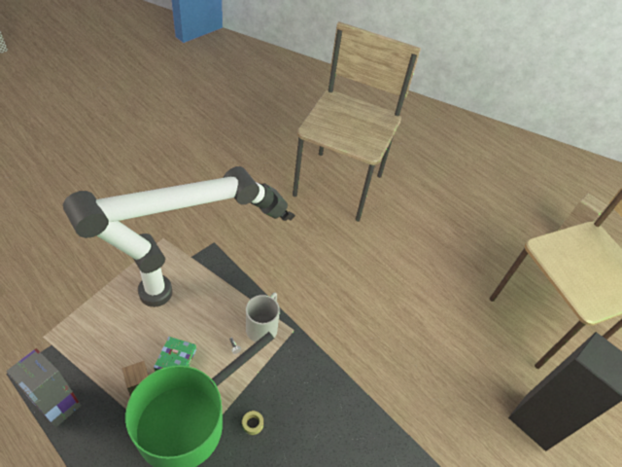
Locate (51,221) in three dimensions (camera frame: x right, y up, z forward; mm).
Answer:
(-1318, 62, 2685)

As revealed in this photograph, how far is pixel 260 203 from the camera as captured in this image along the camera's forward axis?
137.2 centimetres

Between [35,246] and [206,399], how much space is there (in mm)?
1751

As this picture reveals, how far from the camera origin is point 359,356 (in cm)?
239.2

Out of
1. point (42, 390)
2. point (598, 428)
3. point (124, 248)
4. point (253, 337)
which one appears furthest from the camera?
point (598, 428)

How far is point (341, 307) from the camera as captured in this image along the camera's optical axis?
2541 mm

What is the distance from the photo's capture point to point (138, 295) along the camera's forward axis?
1418 millimetres

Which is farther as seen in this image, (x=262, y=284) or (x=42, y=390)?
(x=262, y=284)

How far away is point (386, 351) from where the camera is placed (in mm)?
2421

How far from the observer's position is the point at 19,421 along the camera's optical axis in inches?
81.58

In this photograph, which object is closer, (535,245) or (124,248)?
(124,248)

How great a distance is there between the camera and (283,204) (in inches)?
55.78

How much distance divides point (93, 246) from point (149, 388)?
1.610m

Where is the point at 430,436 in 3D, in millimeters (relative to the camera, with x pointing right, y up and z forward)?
(497, -845, 2200)

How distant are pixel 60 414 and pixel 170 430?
24.3 cm

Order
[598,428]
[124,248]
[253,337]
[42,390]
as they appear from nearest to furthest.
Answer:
1. [42,390]
2. [124,248]
3. [253,337]
4. [598,428]

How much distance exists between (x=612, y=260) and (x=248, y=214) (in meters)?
1.753

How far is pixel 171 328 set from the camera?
53.86 inches

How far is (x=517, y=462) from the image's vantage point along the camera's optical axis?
2169 millimetres

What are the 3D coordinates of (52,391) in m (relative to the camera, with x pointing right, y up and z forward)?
(-0.537, -0.329, 1.099)

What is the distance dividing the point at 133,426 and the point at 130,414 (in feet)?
0.135

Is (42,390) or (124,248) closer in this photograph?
(42,390)

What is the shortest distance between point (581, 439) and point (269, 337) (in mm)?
1748
